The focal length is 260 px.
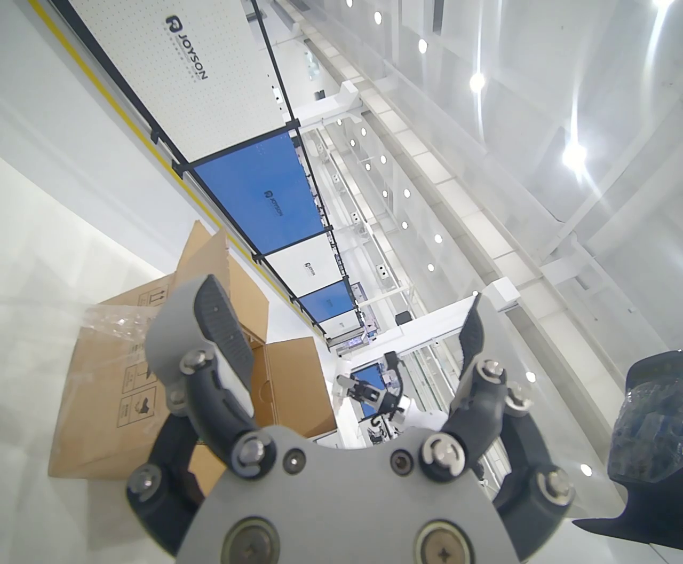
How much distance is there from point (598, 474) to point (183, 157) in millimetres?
9039

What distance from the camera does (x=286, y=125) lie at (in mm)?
2253

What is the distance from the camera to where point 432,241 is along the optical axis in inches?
294.18

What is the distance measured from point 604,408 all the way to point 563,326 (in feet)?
6.10

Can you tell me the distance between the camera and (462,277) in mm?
7197

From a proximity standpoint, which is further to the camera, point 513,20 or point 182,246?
point 513,20

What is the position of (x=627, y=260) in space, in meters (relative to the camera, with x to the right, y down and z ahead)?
(5.081, -0.383, 4.279)

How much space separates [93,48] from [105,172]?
0.91m

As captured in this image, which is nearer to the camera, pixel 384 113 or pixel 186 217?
pixel 186 217

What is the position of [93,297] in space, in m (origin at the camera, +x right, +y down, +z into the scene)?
(-0.422, 0.025, 0.397)

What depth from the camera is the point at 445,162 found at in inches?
276.67

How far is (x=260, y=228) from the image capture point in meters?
3.14

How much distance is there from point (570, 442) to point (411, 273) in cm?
555.9

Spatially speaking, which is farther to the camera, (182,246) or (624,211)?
(624,211)

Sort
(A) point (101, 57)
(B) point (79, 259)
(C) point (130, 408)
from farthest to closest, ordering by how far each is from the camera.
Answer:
(A) point (101, 57) > (B) point (79, 259) > (C) point (130, 408)

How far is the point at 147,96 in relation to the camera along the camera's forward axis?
175.3 cm

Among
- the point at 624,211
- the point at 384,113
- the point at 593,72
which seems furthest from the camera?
the point at 384,113

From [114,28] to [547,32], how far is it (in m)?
5.59

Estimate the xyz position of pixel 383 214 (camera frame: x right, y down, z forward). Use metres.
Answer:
(1.146, -2.190, 8.273)

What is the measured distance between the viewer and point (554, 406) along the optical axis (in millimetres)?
5760

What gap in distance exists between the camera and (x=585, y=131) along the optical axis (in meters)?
3.90

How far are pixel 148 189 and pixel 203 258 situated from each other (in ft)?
6.39

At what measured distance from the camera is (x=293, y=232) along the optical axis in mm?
3380
